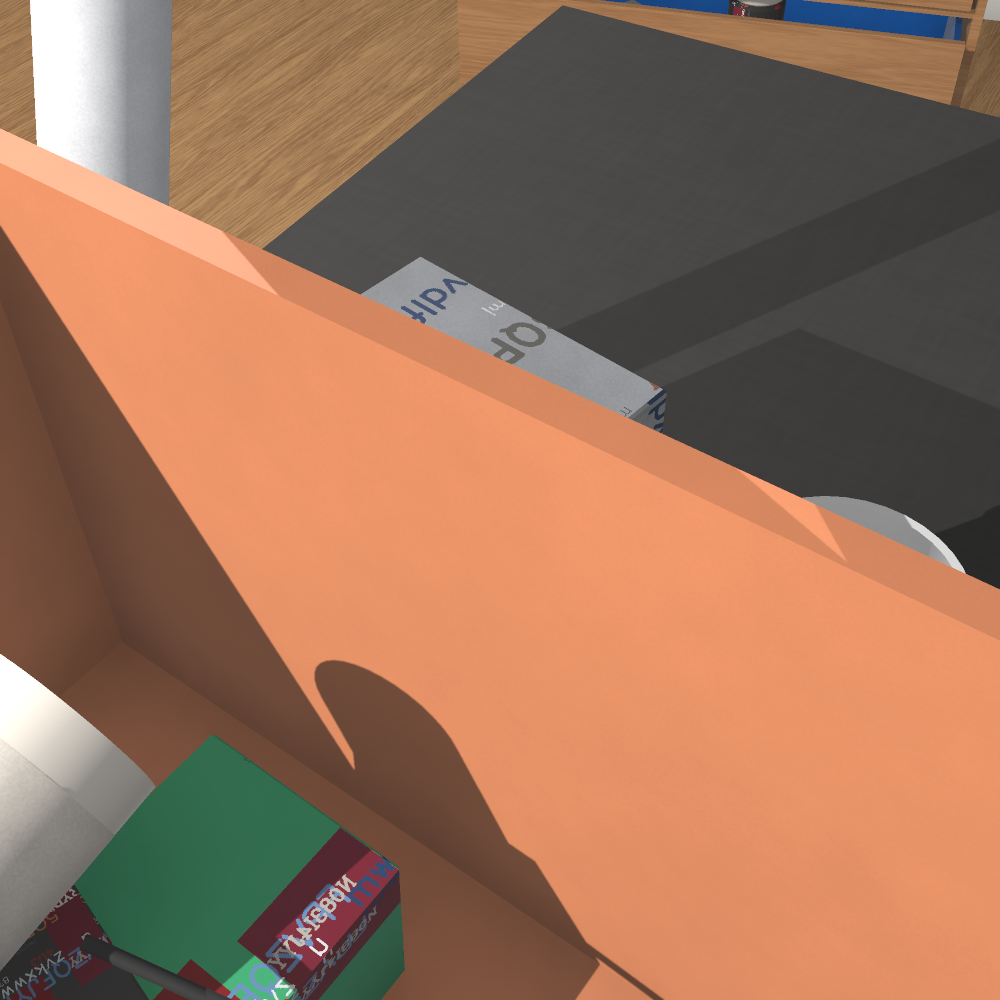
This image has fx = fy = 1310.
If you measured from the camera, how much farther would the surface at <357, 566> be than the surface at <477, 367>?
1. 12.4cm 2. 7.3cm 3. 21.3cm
2
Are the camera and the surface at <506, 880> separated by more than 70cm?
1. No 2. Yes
1
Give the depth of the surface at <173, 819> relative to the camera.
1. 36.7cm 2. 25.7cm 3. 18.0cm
1
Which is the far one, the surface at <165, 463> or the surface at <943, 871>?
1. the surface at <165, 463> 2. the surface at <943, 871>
1
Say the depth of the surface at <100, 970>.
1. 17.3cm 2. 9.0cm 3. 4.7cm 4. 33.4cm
4
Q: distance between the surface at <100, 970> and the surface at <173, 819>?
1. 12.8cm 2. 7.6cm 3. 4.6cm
3
